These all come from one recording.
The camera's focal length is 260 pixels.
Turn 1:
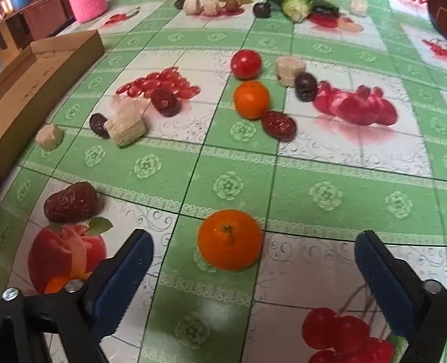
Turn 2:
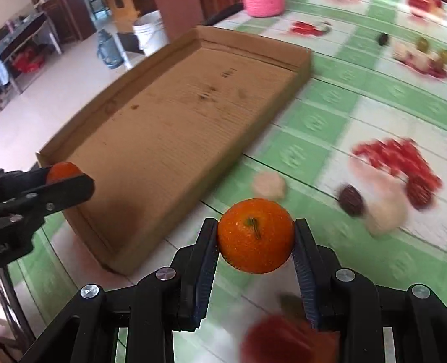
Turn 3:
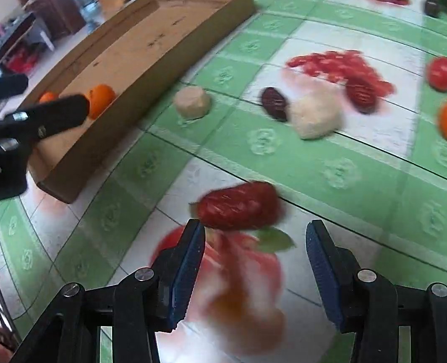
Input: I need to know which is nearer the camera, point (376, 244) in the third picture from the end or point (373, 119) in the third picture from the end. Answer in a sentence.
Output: Checking point (376, 244) in the third picture from the end against point (373, 119) in the third picture from the end, the one with less depth is point (376, 244) in the third picture from the end.
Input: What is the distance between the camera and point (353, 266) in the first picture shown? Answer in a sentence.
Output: The photo places point (353, 266) in the first picture shown at a depth of 138 millimetres.
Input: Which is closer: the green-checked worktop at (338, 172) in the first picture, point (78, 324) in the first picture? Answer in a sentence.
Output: Looking at the green-checked worktop at (338, 172) in the first picture and point (78, 324) in the first picture, what sits nearer the lens is point (78, 324) in the first picture.
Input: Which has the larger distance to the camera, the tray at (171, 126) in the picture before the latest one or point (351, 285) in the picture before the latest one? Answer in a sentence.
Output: For the tray at (171, 126) in the picture before the latest one versus point (351, 285) in the picture before the latest one, the deeper object is the tray at (171, 126) in the picture before the latest one.
